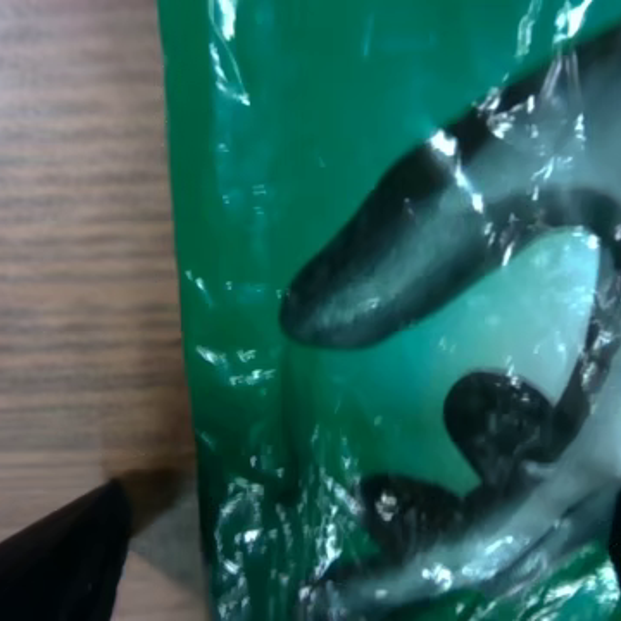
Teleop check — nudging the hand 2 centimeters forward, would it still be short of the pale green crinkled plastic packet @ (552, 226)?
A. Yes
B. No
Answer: B
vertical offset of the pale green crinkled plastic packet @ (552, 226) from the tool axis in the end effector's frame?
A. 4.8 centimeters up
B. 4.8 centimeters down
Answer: A
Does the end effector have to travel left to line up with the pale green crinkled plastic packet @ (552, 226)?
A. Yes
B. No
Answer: B
